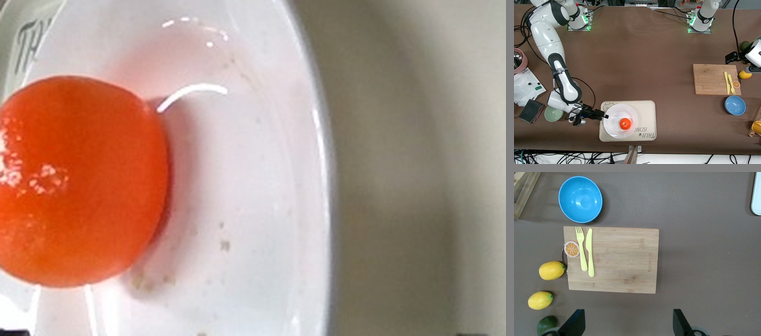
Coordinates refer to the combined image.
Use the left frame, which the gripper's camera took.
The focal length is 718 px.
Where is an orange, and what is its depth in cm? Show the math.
Location: (69, 179)
Endpoints: (64, 289), (81, 76)
Apparent span = sqrt((81 - 64)^2 + (289 - 76)^2) = 214 px
Physical span ≈ 7.3 cm
Distance = focal length * physical span / apparent span = 718 * 7.3 / 214 = 24.5 cm
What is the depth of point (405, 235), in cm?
17.9
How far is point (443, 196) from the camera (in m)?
0.172
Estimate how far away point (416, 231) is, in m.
0.176
